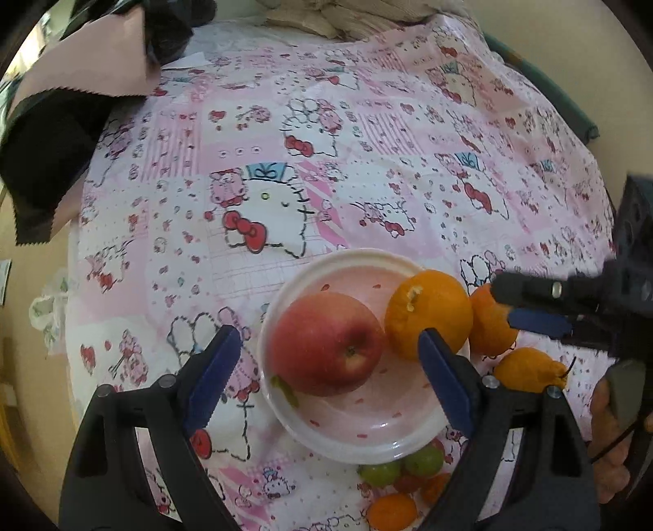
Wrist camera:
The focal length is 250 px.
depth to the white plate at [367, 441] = 174 mm
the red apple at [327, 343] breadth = 76 mm
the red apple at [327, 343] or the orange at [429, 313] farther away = the orange
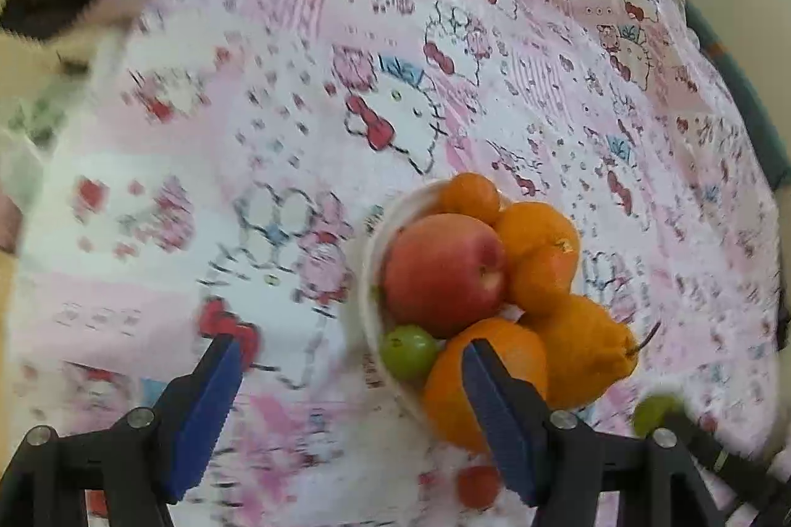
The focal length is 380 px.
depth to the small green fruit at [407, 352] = 212 mm
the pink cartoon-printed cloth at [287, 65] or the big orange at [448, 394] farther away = the pink cartoon-printed cloth
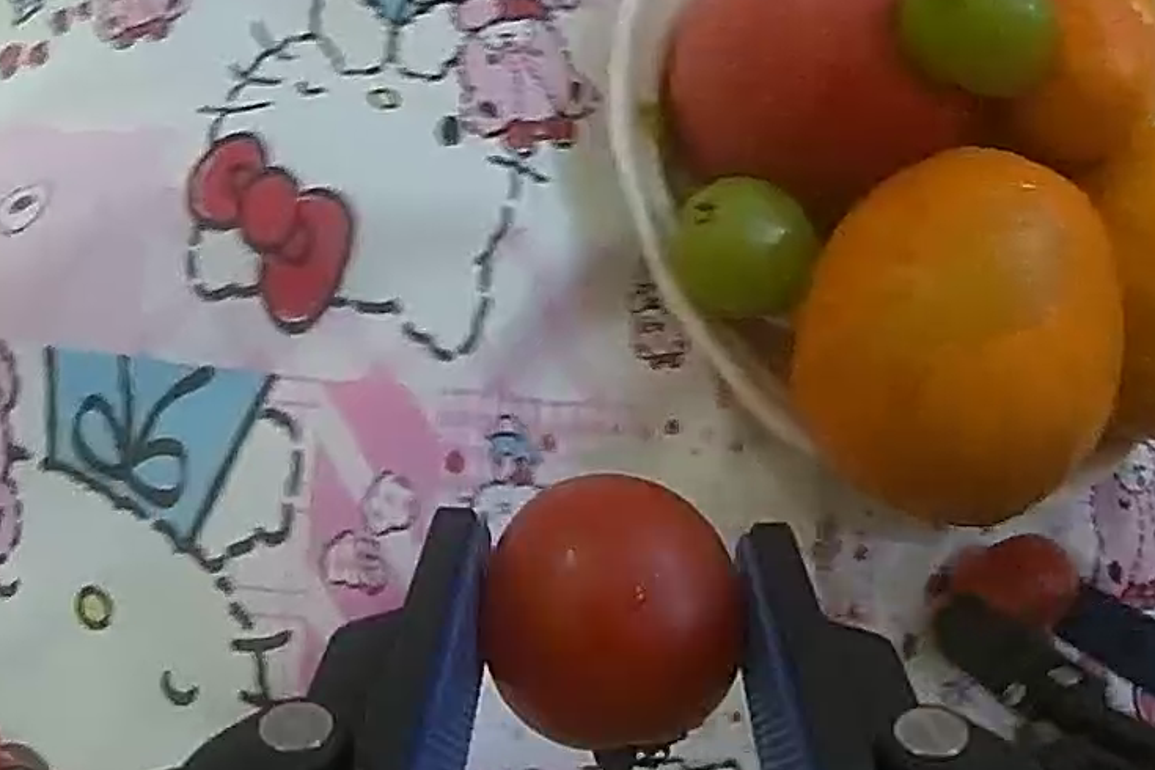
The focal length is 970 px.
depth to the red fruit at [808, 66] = 209 mm
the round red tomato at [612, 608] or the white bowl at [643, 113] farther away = the white bowl
